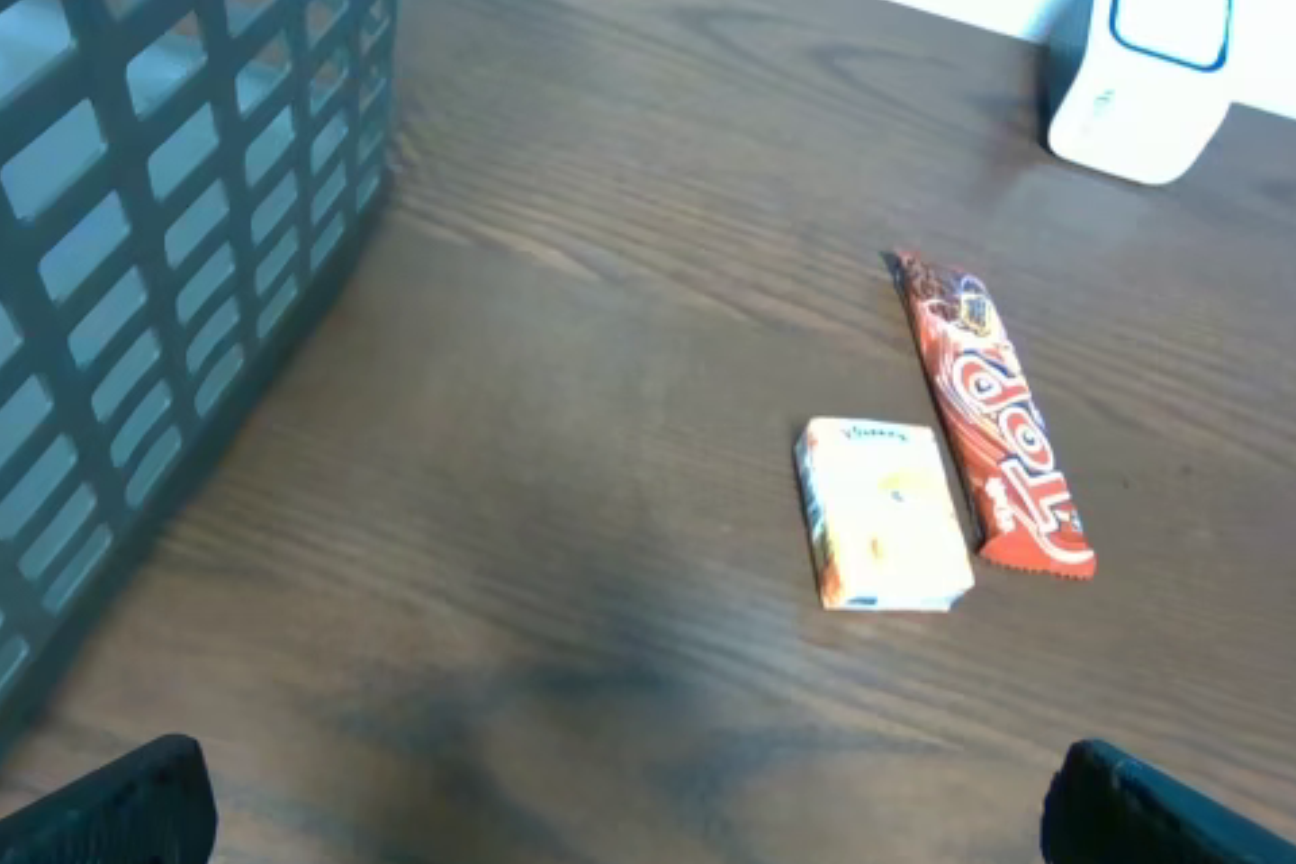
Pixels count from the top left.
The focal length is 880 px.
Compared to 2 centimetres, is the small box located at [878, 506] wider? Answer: yes
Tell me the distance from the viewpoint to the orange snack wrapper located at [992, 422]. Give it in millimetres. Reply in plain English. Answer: The orange snack wrapper located at [992, 422] appears at a camera distance of 375 millimetres.
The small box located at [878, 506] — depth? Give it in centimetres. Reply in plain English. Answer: The camera sees the small box located at [878, 506] at a depth of 32.6 centimetres.
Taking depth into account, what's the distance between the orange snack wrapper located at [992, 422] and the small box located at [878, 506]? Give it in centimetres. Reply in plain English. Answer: The direct distance between the orange snack wrapper located at [992, 422] and the small box located at [878, 506] works out to 8.7 centimetres.
